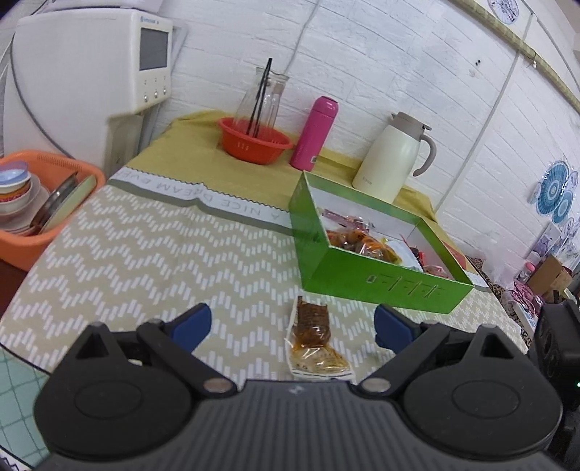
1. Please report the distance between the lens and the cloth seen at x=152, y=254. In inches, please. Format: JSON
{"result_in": 10.2}
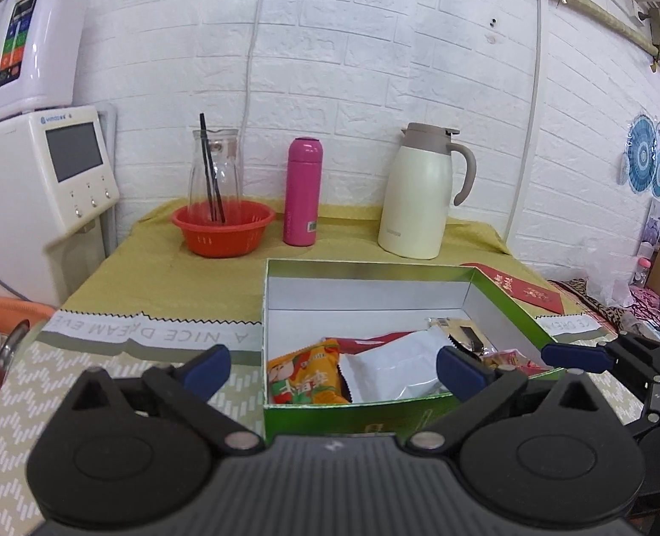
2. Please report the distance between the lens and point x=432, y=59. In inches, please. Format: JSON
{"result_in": 21.4}
